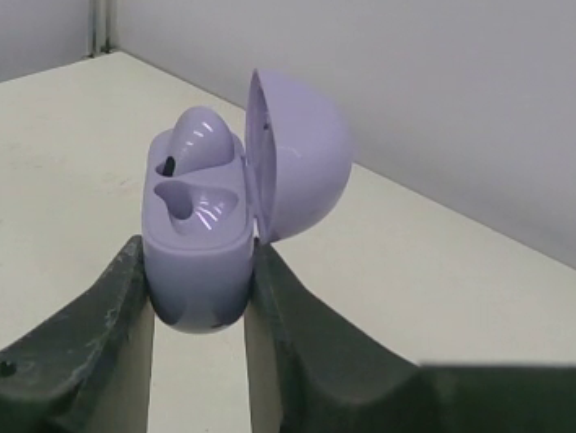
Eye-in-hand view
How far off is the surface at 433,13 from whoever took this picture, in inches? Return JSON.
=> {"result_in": 25}
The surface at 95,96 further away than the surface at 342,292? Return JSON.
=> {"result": true}
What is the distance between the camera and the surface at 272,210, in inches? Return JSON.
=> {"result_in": 4}
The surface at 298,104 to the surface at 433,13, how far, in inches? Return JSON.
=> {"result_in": 22}
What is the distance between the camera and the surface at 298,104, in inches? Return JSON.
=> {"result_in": 5}
